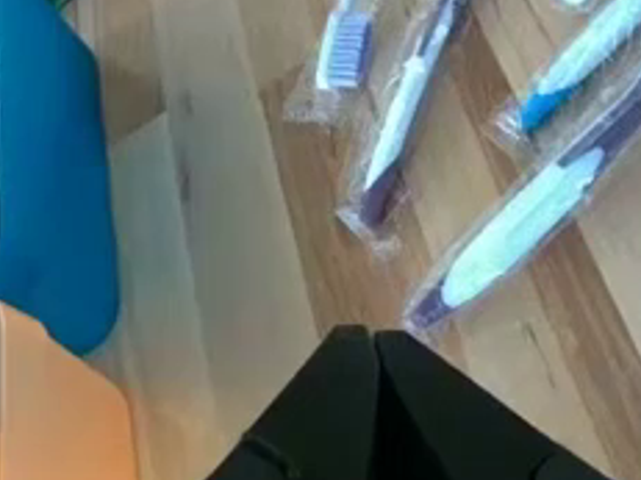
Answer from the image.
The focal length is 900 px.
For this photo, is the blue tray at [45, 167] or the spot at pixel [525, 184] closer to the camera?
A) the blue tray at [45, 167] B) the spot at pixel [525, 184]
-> B
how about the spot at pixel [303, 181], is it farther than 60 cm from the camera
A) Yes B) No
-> B
